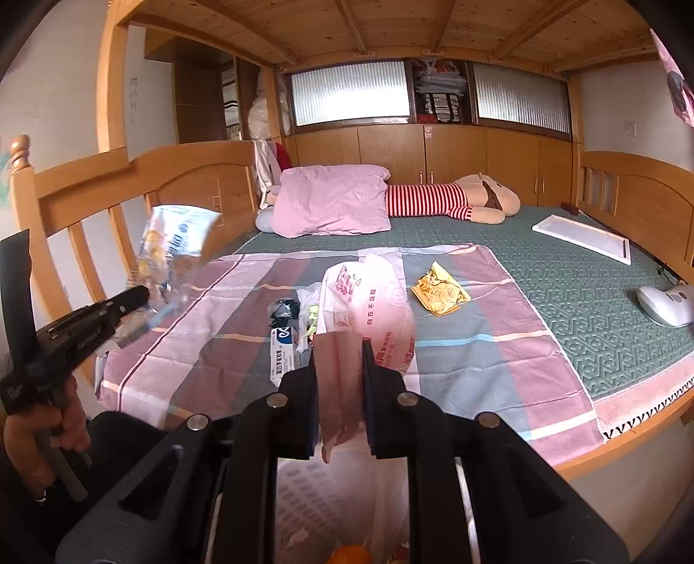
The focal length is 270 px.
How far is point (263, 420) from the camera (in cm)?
6.7
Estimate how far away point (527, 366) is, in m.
0.350
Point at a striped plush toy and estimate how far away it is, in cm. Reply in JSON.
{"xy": [478, 198], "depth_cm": 108.3}
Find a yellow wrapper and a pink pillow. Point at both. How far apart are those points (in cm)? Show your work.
Yellow wrapper: pixel (437, 290), depth ≈ 51.6 cm
Pink pillow: pixel (319, 200), depth ≈ 108.9 cm
Difference across the image ≈ 46.3 cm
Depth difference = 108.9 - 51.6 = 57.3 cm
Straight-line distance = √(difference across the image² + depth difference²) = √(46.3² + 57.3²) = 73.7 cm
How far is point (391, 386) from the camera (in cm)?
8.7
